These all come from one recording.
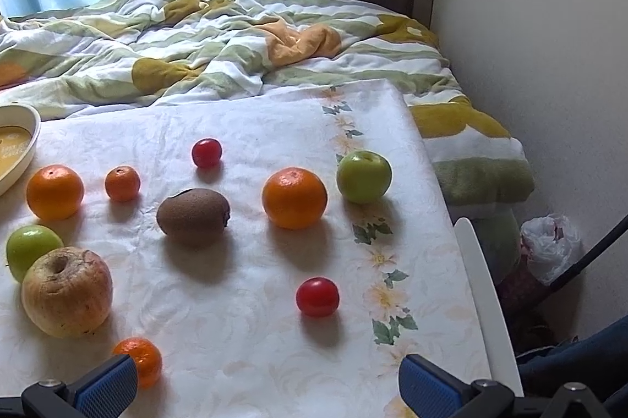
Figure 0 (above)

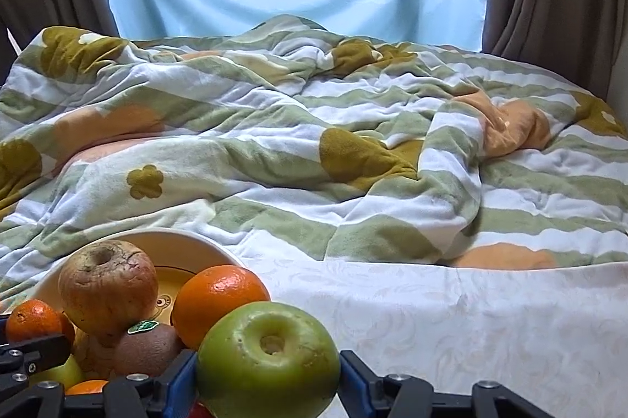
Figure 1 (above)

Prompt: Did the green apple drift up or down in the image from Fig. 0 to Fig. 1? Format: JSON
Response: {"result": "down"}

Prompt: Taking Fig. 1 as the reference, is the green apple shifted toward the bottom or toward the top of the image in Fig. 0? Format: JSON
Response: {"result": "toward the top"}

